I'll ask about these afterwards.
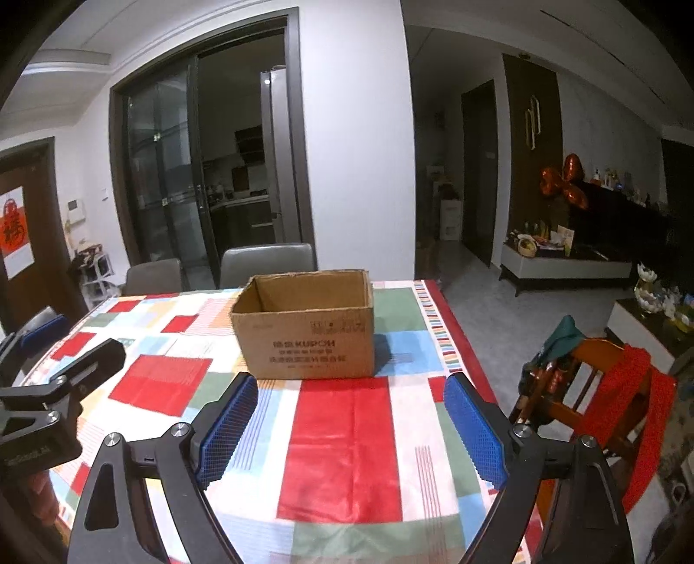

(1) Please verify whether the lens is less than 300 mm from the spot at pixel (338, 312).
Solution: no
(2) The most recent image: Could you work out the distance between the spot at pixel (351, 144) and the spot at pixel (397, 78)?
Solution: 491 mm
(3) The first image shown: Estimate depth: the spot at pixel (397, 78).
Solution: 1079 mm
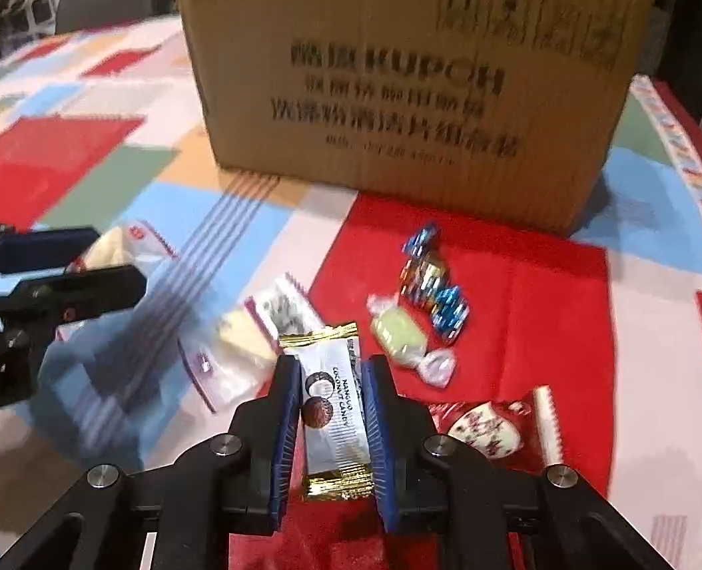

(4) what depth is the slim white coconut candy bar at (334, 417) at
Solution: 116 mm
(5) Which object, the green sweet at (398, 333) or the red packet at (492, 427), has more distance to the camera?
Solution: the green sweet
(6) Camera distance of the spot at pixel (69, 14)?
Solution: 655 mm
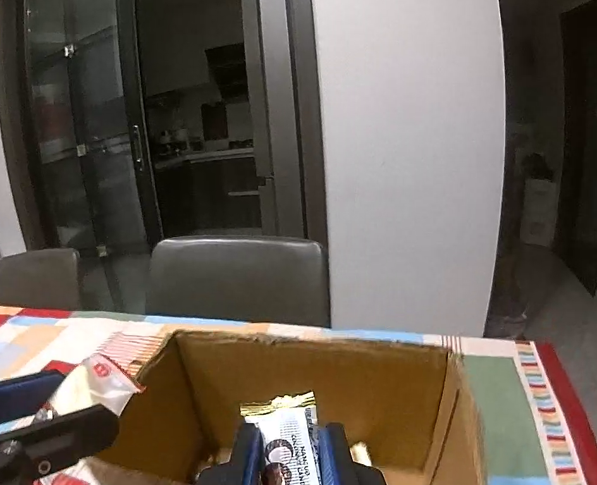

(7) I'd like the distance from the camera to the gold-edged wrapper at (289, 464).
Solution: 104 mm
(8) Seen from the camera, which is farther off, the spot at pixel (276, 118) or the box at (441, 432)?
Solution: the spot at pixel (276, 118)
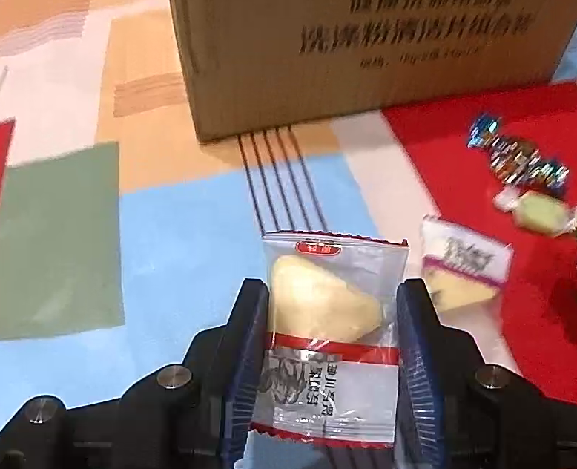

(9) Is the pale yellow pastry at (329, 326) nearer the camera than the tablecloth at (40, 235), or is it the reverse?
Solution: the pale yellow pastry
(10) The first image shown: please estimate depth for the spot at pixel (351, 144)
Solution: 1284 mm
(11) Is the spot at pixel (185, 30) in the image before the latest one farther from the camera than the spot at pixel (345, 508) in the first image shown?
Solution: yes
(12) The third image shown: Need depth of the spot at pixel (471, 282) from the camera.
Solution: 1296 mm
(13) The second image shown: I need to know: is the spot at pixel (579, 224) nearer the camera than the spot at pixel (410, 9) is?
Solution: no
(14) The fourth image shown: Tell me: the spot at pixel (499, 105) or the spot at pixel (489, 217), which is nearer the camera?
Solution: the spot at pixel (489, 217)
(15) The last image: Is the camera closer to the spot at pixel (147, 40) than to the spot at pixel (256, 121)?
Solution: no
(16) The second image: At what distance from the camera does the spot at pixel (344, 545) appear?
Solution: 129 mm
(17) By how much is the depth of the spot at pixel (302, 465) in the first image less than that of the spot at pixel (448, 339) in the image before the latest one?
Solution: 216 mm
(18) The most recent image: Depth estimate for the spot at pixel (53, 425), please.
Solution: 70 mm
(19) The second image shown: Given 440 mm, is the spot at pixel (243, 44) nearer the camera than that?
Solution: yes
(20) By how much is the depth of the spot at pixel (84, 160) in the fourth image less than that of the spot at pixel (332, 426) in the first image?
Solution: 158 mm
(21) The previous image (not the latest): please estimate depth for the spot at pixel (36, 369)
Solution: 528 mm
